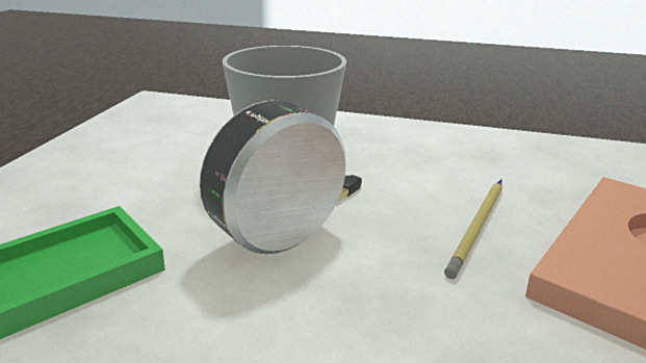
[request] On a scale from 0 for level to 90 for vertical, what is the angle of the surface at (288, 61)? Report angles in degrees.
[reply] 81
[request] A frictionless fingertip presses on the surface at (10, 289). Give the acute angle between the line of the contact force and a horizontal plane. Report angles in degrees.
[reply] 90
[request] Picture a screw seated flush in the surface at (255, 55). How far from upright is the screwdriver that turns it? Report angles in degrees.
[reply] 81
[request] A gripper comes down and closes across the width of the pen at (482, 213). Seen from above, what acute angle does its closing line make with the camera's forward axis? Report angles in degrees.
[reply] 61
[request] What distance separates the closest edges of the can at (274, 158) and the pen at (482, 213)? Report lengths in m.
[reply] 0.073
